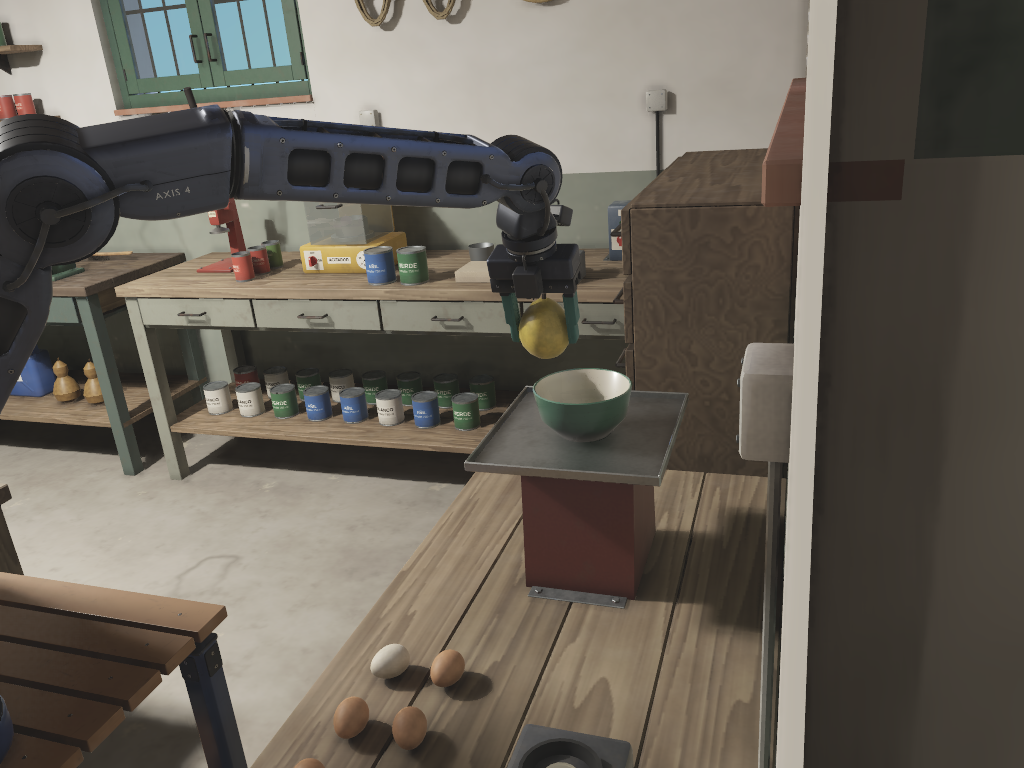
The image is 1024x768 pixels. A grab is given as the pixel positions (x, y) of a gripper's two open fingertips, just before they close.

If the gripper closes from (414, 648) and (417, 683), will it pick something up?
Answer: No

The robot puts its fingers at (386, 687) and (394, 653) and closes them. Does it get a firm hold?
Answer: Yes

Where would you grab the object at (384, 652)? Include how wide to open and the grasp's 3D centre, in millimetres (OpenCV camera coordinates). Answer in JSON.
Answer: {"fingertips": [[366, 674], [415, 666]], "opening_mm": 67, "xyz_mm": [-164, 386, 1128]}

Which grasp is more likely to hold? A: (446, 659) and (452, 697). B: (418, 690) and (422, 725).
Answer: A

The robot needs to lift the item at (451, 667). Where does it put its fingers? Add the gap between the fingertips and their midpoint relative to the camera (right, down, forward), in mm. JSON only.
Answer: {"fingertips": [[425, 681], [472, 673]], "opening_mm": 63, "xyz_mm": [-83, 389, 1105]}

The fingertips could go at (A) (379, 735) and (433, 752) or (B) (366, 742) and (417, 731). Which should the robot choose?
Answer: A

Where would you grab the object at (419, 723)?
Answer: [[386, 743], [436, 732]]

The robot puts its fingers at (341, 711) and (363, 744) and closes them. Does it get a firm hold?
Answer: Yes

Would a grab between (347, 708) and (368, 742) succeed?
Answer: Yes

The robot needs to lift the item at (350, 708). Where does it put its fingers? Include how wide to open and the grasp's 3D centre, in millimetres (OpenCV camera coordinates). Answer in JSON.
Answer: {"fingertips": [[325, 727], [378, 726]], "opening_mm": 67, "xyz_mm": [-198, 425, 1035]}

